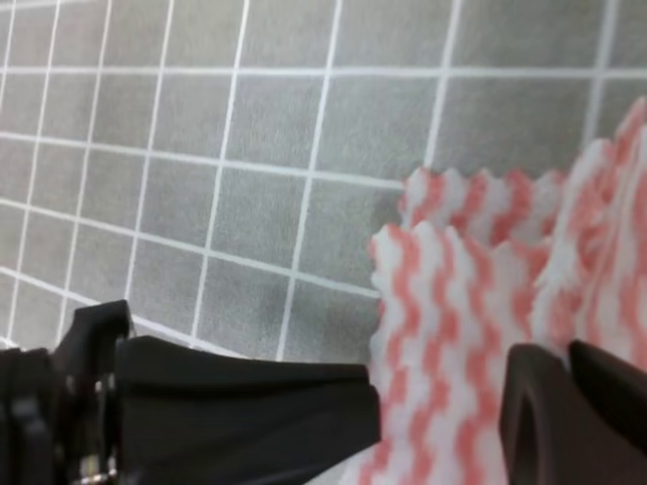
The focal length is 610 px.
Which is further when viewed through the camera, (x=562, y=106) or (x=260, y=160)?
(x=260, y=160)

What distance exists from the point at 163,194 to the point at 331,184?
0.09 meters

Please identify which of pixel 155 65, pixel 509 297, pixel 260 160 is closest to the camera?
pixel 509 297

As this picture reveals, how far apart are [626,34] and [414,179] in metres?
0.07

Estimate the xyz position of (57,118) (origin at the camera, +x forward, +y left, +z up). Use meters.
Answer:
(0.339, 0.139, 0.077)

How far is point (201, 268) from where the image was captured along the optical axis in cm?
26.8

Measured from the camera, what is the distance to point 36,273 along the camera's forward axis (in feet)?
1.13

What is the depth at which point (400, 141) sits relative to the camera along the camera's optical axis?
213 millimetres

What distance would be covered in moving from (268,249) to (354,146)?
54 mm

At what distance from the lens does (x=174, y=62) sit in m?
0.28

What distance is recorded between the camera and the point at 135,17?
0.992ft

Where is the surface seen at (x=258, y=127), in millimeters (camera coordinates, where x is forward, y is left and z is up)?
(252, 22, 54)

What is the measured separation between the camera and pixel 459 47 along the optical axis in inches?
7.96

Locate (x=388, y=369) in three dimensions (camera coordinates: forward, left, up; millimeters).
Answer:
(210, -26, -37)

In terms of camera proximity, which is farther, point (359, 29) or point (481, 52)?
point (359, 29)

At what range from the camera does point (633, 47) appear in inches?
6.77

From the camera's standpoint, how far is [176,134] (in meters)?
0.28

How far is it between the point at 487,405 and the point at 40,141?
0.28m

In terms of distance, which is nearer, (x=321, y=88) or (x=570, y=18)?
(x=570, y=18)

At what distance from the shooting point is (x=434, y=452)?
7.81 inches

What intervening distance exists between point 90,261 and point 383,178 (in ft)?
0.57

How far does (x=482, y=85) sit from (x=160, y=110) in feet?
0.51

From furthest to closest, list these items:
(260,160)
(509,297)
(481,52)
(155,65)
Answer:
(155,65), (260,160), (481,52), (509,297)
